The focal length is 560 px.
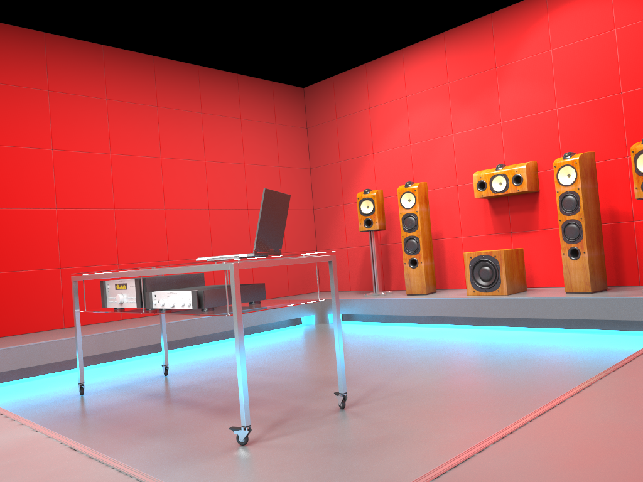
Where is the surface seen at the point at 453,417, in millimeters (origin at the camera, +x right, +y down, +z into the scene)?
(521, 694, 2194)

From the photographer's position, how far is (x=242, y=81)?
6.15m

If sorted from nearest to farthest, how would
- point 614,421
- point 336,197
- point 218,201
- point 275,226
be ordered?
point 614,421
point 275,226
point 218,201
point 336,197

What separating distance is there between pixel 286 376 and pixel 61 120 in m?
3.10

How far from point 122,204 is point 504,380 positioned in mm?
3727

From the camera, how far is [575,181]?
406cm

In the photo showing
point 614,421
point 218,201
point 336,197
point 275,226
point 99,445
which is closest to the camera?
point 614,421

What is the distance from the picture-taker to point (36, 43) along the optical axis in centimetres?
464

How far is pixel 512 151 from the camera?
4.95 metres

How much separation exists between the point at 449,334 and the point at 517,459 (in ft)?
10.7

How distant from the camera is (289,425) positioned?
225 cm

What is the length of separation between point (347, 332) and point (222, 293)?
256cm

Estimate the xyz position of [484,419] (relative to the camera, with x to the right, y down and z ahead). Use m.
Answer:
(0.62, 0.68, 2.13)

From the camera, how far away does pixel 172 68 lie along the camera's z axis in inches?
218

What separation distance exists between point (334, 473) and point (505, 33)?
443 centimetres

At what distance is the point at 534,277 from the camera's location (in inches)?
191

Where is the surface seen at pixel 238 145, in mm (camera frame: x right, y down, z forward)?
(-903, -1033, 6045)

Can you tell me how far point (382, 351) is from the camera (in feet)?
12.4

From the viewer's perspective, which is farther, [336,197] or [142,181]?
[336,197]

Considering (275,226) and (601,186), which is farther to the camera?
(601,186)

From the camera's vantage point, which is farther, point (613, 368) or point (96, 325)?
point (96, 325)

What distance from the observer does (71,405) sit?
2.93 m

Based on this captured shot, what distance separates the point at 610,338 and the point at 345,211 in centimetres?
339
